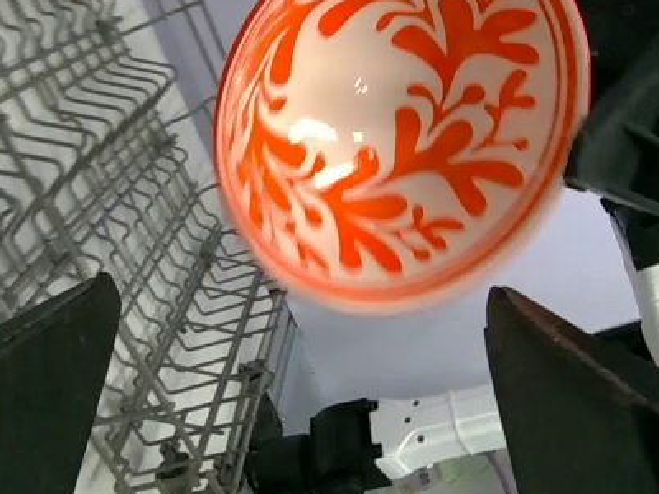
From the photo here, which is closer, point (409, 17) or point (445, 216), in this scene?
point (409, 17)

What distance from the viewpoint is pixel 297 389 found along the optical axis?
897 millimetres

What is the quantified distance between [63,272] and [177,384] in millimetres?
170

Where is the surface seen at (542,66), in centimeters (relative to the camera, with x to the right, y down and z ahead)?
(6.1, -5.1, 18.1)

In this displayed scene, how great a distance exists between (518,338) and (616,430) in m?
0.043

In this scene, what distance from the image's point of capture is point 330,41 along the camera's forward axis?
0.584 ft

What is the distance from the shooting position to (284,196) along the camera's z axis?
18.4 centimetres

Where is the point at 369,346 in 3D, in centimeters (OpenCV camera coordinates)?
(5.9, 14.6, 96.1)

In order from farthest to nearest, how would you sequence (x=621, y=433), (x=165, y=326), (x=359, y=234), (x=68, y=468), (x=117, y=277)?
(x=165, y=326)
(x=117, y=277)
(x=359, y=234)
(x=68, y=468)
(x=621, y=433)

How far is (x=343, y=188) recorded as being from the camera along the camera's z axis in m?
0.198

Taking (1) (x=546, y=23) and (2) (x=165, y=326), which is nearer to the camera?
(1) (x=546, y=23)

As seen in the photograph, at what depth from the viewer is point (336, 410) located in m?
0.659

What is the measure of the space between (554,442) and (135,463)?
450 millimetres

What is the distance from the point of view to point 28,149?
0.461 metres

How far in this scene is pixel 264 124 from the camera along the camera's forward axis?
0.176 m

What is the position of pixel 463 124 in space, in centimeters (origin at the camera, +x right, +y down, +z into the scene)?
(4.2, -3.8, 20.0)

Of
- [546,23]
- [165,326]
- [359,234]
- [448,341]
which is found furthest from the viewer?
[448,341]

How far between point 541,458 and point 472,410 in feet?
1.674

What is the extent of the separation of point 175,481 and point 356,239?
333 mm

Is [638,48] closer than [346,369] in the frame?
Yes

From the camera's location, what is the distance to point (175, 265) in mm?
624

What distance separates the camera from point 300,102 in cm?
18.4

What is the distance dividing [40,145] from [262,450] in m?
0.374
